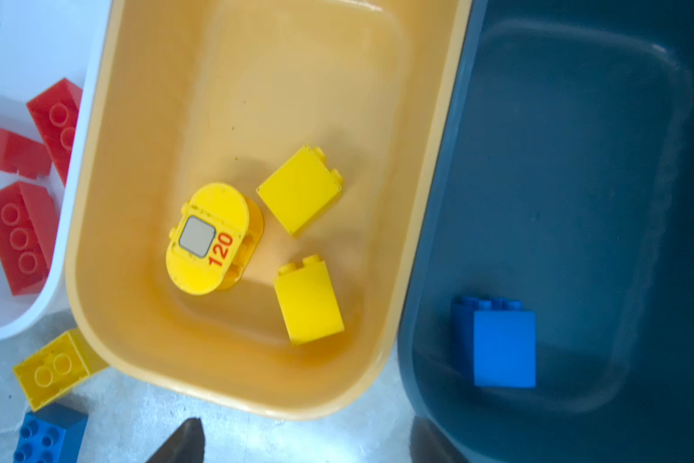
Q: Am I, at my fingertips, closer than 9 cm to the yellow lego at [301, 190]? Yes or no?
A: No
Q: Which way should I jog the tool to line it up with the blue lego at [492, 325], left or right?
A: Right
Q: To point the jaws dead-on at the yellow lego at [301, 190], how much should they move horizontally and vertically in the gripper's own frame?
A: Left by 0.2 cm and up by 4.7 cm
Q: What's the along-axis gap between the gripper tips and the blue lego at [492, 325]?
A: 6.7 cm
